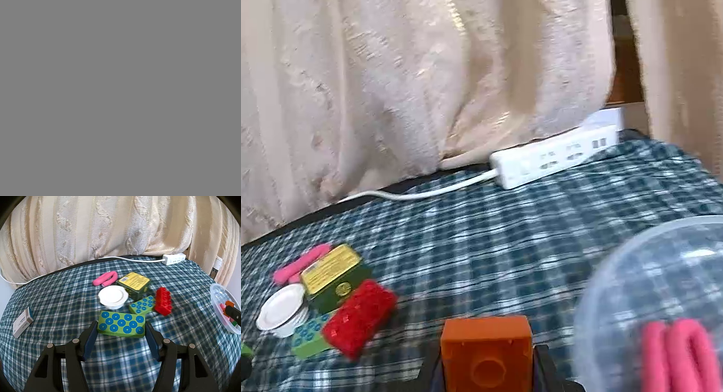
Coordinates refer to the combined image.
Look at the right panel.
In this image, the depth of the pink foam curler at pixel (679, 382) is roughly 5 in.
The orange brick at pixel (488, 377) lies at roughly 4 in from the camera.
Behind the spot at pixel (618, 181), at a greater camera distance, sits the spot at pixel (258, 161), by 4 in.
Comparing how far the spot at pixel (442, 368) and the spot at pixel (401, 260) are from the camera, the nearer is the spot at pixel (442, 368).
The z-distance from the camera to the spot at pixel (718, 86) is 15 in.
